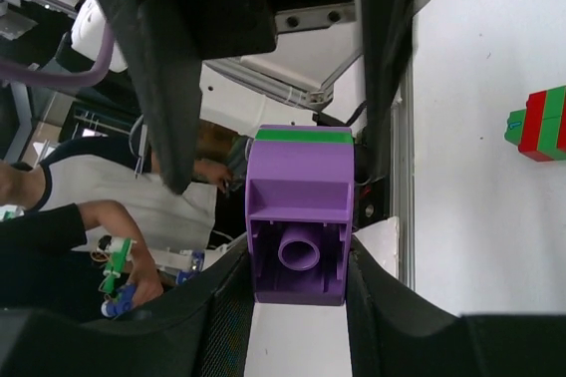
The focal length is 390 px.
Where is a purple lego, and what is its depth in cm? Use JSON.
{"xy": [300, 180], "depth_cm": 11.4}
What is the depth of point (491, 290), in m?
0.41
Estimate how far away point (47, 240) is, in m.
1.03
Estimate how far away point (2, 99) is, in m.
4.04
